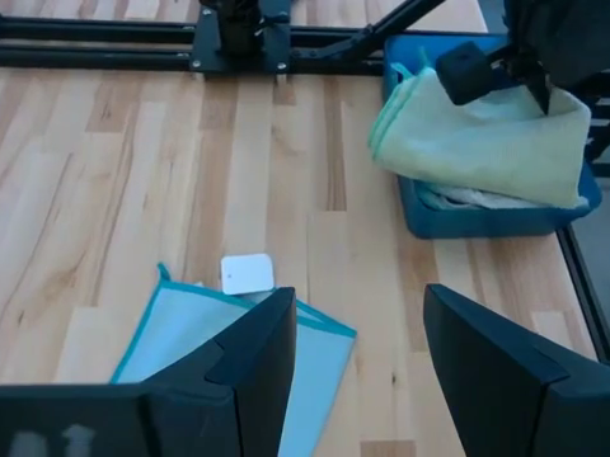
**As seen in the frame, should the teal-edged cloth at (191, 311) be carried up or down to reach the soft pale green microfiber towel at (487, 145)?
A) down B) up**
B

**Taking the teal-edged cloth at (191, 311) as reference, does the soft pale green microfiber towel at (487, 145) lie to the right or left of it in the picture?
A) left B) right**
B

